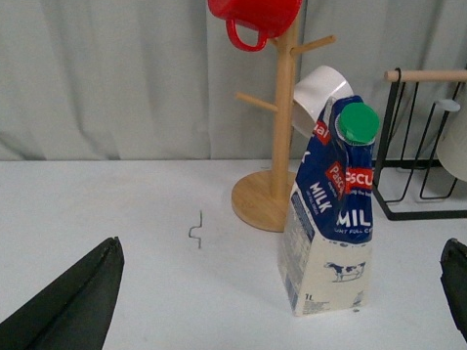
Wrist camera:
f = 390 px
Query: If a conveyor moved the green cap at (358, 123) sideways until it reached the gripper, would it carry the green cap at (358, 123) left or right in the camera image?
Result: left
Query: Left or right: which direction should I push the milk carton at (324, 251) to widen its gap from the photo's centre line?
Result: right
